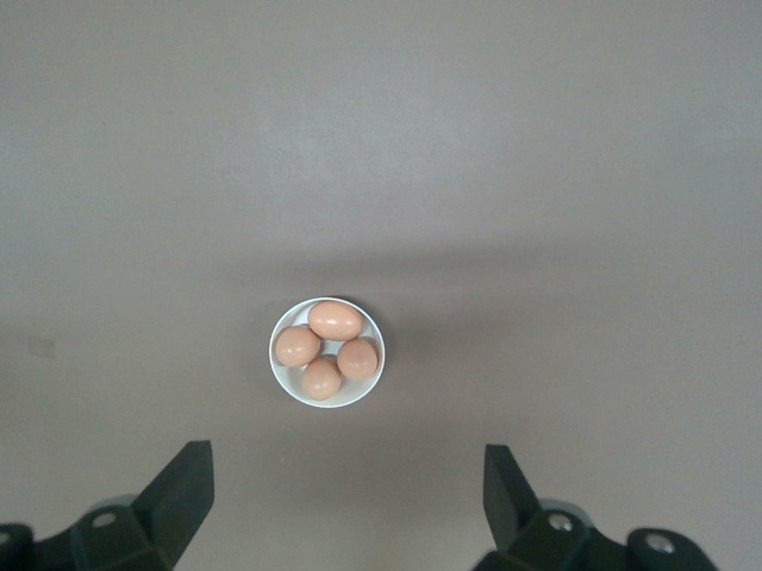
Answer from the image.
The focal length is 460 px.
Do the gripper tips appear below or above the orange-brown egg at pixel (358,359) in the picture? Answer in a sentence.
In the picture, the gripper tips are below the orange-brown egg at pixel (358,359).

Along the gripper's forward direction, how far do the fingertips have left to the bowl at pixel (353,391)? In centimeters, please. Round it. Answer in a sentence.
The fingertips would come level with the bowl at pixel (353,391) after a forward move of 31 cm.

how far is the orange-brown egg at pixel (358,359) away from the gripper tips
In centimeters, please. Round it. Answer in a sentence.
The distance separating the orange-brown egg at pixel (358,359) from the fingertips is 31 cm.

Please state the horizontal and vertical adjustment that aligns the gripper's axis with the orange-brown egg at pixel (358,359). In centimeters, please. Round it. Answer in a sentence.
Aligning the claw with the orange-brown egg at pixel (358,359) in the tool frame takes 1 cm left and 5 cm down.

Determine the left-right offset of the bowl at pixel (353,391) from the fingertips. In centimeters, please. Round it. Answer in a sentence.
Lining my fingers up with the bowl at pixel (353,391) takes a sideways move of 2 cm left.

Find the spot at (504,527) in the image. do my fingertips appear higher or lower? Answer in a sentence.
The fingertips are higher in the image.

